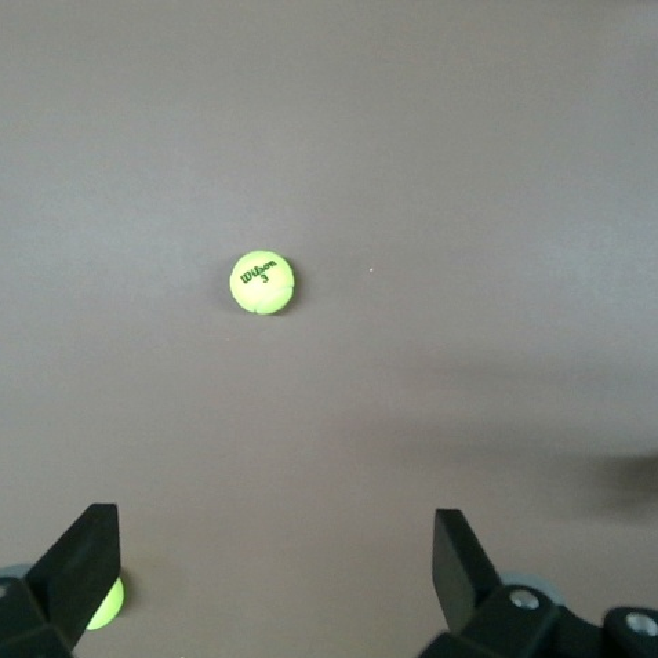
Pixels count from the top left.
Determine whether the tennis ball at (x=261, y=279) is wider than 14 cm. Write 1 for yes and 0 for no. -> 0
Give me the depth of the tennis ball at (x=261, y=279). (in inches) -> 22 in
